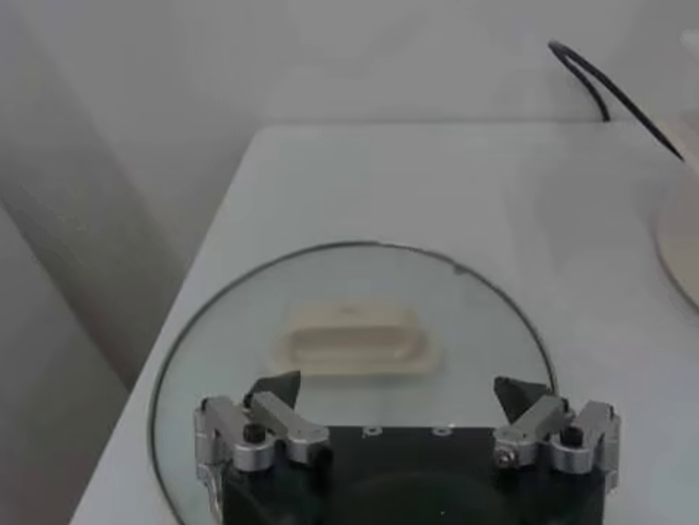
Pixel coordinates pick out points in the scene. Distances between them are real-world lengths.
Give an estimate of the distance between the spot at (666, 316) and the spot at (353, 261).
Measured point to point, the spot at (666, 316) and the spot at (353, 261) are 0.258 meters apart.
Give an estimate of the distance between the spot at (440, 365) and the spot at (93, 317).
Measured point to point, the spot at (440, 365) and the spot at (93, 317) are 0.782 meters apart.
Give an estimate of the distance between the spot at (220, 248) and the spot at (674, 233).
Measured point to point, the spot at (220, 248) and the spot at (674, 233) are 0.402 meters apart.
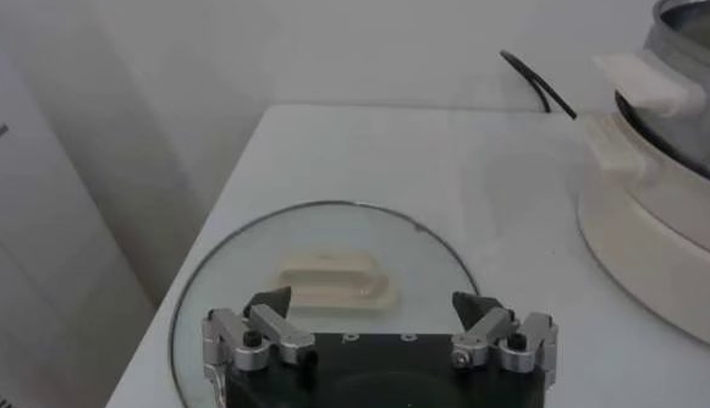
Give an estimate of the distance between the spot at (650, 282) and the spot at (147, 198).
Measured point to point, the spot at (650, 282) and the spot at (147, 198) are 0.837 meters apart.
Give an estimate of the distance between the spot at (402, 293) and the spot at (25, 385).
Measured point to point, the spot at (402, 293) and the spot at (25, 385) are 0.571 meters apart.
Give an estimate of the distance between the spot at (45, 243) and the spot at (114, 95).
Measured point to point, the spot at (45, 243) and the spot at (114, 95) are 0.264 meters apart.
